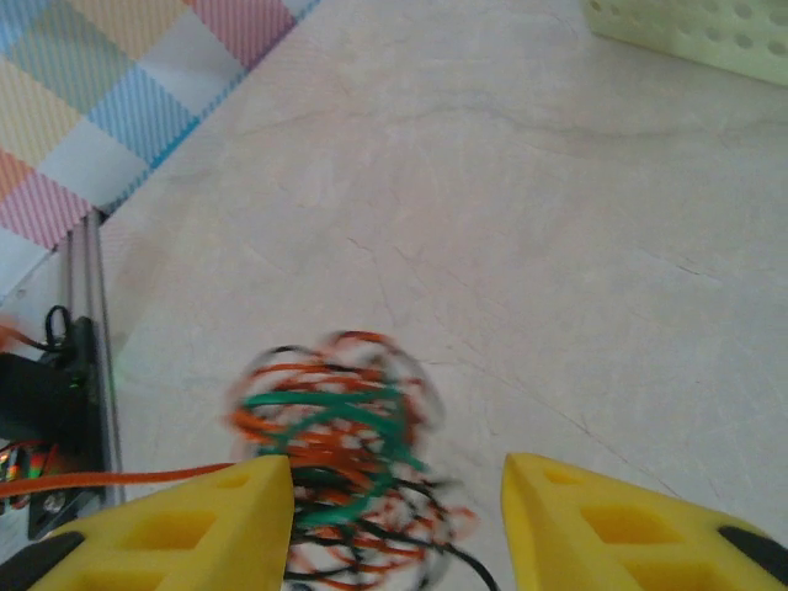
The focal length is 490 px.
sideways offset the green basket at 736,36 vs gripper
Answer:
right by 0.150 meters
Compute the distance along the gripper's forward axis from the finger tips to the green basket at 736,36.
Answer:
roughly 0.171 meters
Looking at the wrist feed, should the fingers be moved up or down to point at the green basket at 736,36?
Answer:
up
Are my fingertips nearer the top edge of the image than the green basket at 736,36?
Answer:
no
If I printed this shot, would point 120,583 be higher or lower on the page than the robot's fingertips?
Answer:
lower
